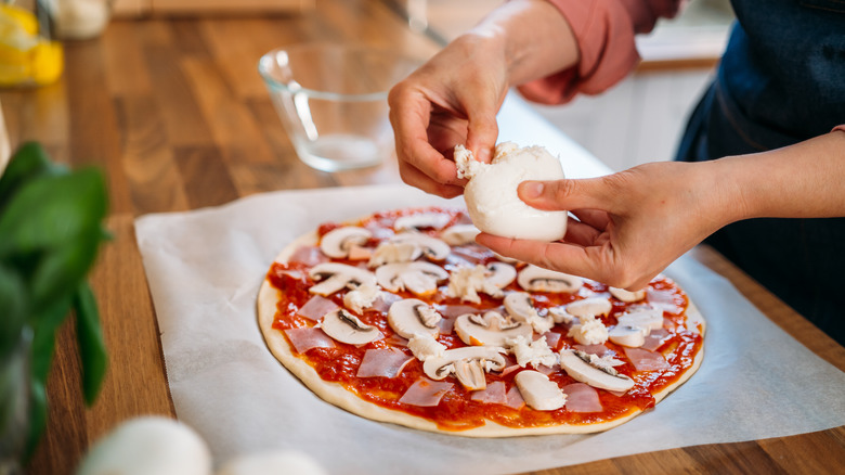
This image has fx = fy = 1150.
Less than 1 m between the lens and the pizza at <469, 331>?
Yes
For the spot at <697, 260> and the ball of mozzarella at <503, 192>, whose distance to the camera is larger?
Measured from the camera, the farther of the spot at <697, 260> and the ball of mozzarella at <503, 192> is the spot at <697, 260>.
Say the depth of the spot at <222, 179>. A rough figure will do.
The camera sees the spot at <222, 179> at a depth of 94 cm.
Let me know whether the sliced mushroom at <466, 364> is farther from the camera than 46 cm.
Yes
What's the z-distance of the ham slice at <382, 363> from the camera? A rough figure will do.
Along the camera's viewing axis, the ham slice at <382, 363> is 71 cm out.
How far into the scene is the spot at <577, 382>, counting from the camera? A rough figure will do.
The camera sees the spot at <577, 382> at a depth of 70 cm.
